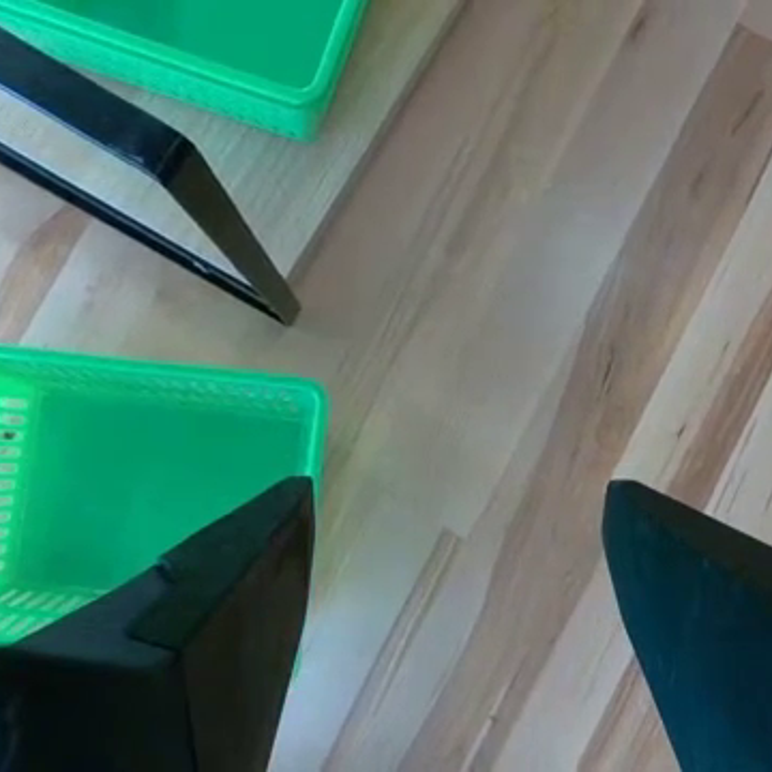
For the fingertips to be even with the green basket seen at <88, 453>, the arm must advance 7.3 inches.
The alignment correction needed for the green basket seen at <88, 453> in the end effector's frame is 6.1 inches to the left and 3.0 inches down.
